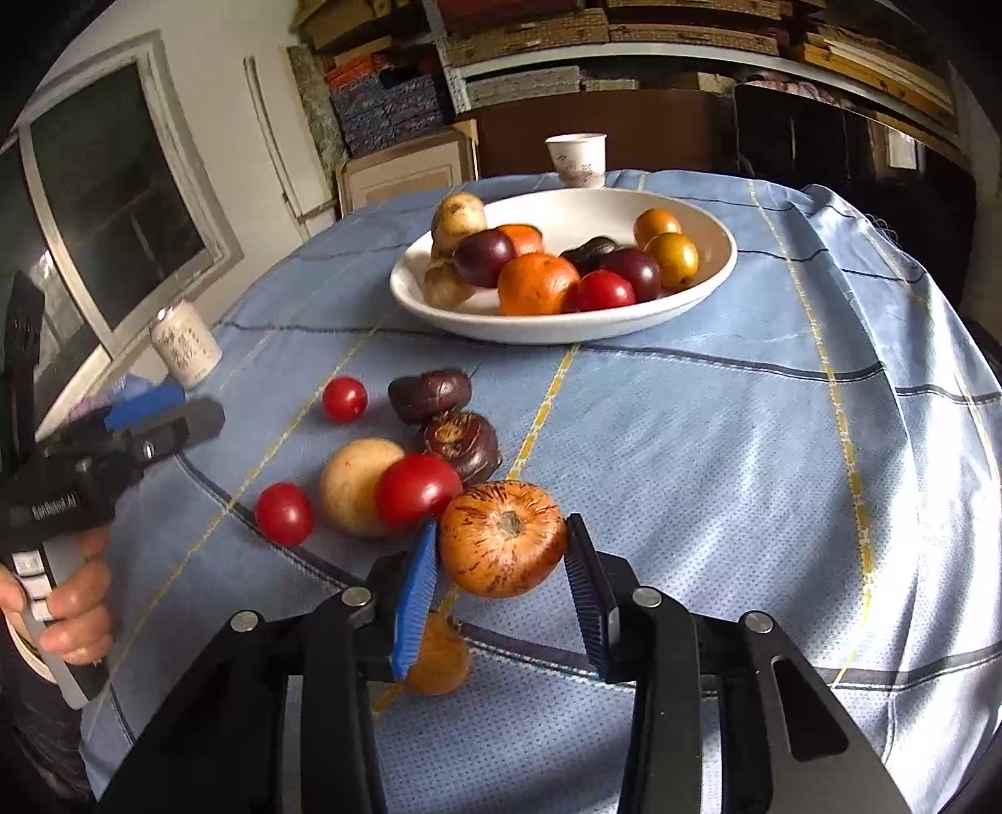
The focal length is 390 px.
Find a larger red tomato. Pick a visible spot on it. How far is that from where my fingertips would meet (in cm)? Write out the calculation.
Where the fingertips would meet: at (507, 533), depth ~ 12.9 cm
Larger red tomato: at (415, 487), depth ~ 12.8 cm
Forward = object depth - fingertip depth = 12.8 - 12.9 = -0.1 cm
Right of the fingertips ~ -3.1 cm
Down from the fingertips ~ -1.6 cm
Straight-line distance = sqrt(forward**2 + right**2 + down**2) = sqrt((-0.1)**2 + (-3.1)**2 + (-1.6)**2) = 3.5 cm
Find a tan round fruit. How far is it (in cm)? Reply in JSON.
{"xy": [349, 476], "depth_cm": 14.9}
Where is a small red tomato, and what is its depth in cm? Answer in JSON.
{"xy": [283, 510], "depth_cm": 15.4}
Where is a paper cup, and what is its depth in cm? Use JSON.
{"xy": [579, 154], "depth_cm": 36.2}
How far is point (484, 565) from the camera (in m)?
0.106
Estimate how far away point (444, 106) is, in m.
1.067
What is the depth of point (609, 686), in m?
0.103
